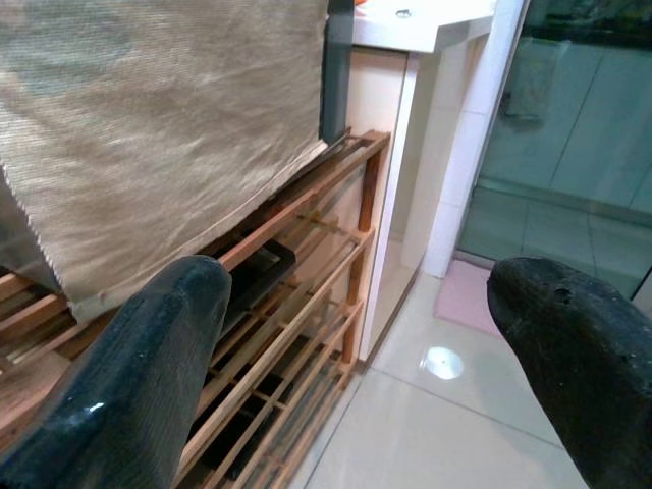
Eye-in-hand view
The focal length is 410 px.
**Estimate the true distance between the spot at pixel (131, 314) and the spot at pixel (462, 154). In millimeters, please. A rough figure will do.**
1064

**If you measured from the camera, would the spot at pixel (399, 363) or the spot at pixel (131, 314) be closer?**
spot at pixel (131, 314)

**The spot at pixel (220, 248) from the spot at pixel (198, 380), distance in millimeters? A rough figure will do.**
281

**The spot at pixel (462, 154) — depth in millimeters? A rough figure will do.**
1037

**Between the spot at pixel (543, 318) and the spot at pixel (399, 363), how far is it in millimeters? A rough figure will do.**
952

